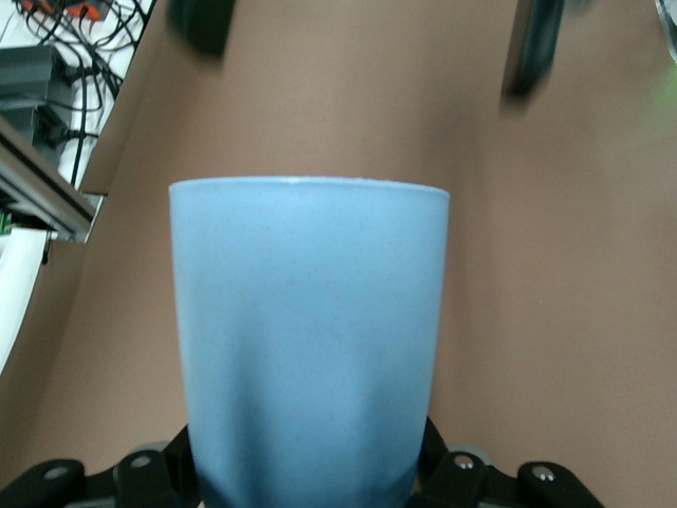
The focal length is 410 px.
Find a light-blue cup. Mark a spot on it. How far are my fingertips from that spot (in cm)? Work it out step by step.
Where the fingertips would meet: at (316, 413), depth ≈ 16.4 cm
Light-blue cup: at (309, 275), depth ≈ 8.0 cm
Ahead = object depth - fingertip depth = 8.0 - 16.4 = -8.4 cm
Right of the fingertips ≈ 0.4 cm
Down from the fingertips ≈ -5.9 cm
Distance = sqrt(ahead^2 + right^2 + down^2) = sqrt((-8.4)^2 + 0.4^2 + (-5.9)^2) = 10.3 cm
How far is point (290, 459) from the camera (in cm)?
9.1
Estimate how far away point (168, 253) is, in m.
0.540
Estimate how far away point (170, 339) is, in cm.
49.6
